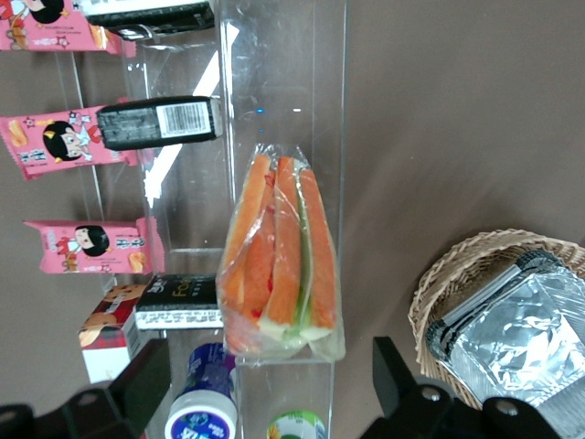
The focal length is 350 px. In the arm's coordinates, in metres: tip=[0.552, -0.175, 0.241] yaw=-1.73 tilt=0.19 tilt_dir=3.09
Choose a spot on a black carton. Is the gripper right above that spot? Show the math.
Black carton: at (159, 123)
Spot straight below the gripper: (274, 341)
Offset right in the picture ≈ -0.074 m
Offset up in the picture ≈ 0.089 m
Picture right, in the arm's axes = (cos(yaw), sin(yaw)) = (cos(-1.73), sin(-1.73)) = (-0.159, -0.987)
Picture up, in the arm's axes = (-sin(yaw), cos(yaw)) = (0.987, -0.159)
Move = offset right × picture right + offset up × picture up = -0.074 × (-0.159, -0.987) + 0.089 × (0.987, -0.159) = (0.100, 0.059) m
Target = tip + move = (0.552, -0.175) + (0.100, 0.059) = (0.652, -0.116) m
Length of the move = √(0.100² + 0.059²) = 0.116 m
Lined up (within 0.02 m)? 0.116 ≥ 0.02, so no
